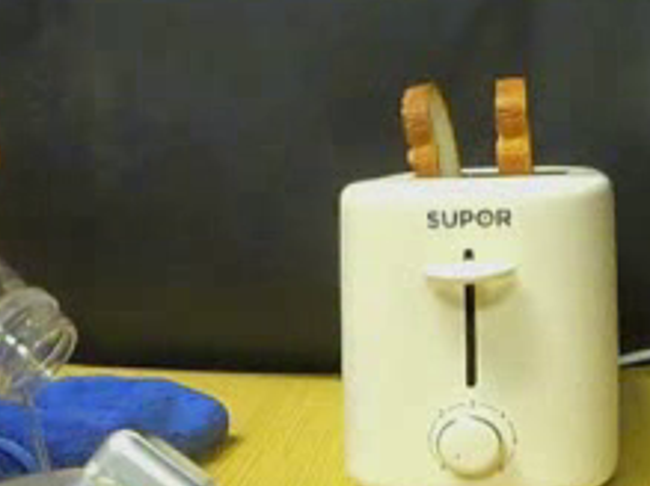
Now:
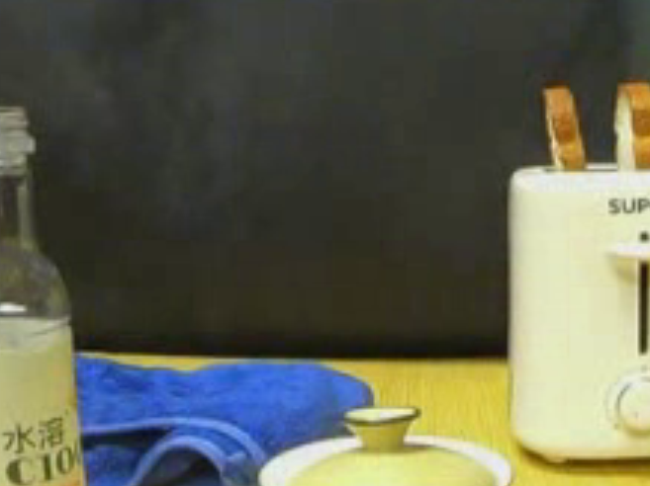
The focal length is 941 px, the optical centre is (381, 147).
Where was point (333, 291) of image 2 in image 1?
[219, 302]
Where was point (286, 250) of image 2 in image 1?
[172, 259]
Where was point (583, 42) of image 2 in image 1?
[476, 34]
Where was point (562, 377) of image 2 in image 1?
[391, 409]
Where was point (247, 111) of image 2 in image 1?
[125, 113]
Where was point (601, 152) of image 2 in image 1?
[475, 155]
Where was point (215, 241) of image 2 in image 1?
[101, 249]
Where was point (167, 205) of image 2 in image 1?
[52, 212]
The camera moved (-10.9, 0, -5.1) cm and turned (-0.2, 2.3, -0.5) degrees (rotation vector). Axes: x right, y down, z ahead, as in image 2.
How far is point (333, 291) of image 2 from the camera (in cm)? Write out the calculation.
Same point in image 1: (219, 302)
Lens distortion: too large to triangulate
Depth ≈ 73.2 cm
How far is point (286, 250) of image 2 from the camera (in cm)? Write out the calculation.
Same point in image 1: (172, 259)
Lens distortion: too large to triangulate
Depth ≈ 72.4 cm
